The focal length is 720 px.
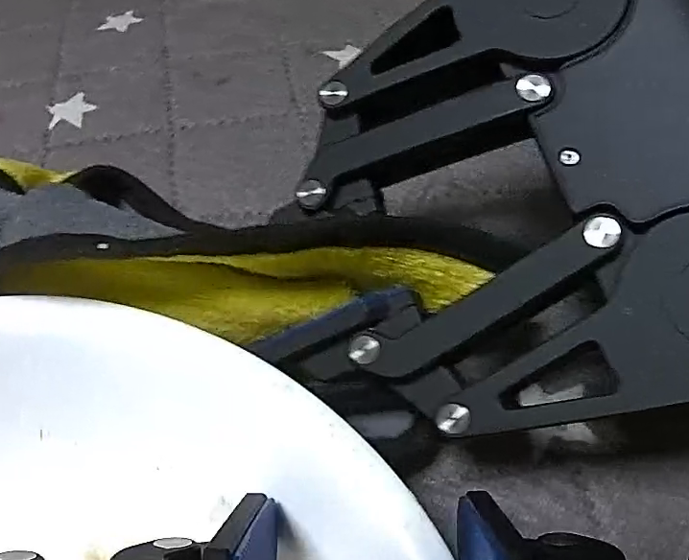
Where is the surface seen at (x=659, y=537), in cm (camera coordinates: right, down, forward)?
(8.9, 7.2, 17.9)

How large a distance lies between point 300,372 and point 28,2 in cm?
30.8

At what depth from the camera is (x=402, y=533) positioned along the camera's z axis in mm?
137

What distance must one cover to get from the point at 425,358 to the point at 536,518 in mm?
62

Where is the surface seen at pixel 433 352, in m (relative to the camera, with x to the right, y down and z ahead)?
(0.020, 0.016, 0.161)

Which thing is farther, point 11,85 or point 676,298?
point 11,85

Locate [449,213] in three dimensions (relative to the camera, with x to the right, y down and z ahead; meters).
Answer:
(0.038, -0.024, 0.255)

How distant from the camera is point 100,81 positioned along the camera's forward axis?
1.001 ft

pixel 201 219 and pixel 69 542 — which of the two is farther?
pixel 201 219

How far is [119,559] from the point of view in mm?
96

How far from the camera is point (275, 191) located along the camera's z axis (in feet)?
0.855

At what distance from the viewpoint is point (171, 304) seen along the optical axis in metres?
0.180

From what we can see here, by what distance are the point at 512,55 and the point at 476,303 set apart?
6.1cm

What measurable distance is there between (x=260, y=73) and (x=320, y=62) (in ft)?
0.091

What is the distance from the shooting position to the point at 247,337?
0.594ft

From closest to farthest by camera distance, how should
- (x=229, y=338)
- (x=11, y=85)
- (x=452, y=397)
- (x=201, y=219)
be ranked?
(x=452, y=397) < (x=229, y=338) < (x=201, y=219) < (x=11, y=85)

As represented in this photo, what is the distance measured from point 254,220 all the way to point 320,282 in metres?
0.082

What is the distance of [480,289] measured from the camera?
15.8cm

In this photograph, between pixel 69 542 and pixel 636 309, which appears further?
pixel 69 542

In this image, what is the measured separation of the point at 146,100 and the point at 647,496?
247 mm

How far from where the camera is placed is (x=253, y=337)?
18.1cm

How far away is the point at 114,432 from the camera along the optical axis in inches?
6.79

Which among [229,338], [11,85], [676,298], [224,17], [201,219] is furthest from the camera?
[224,17]
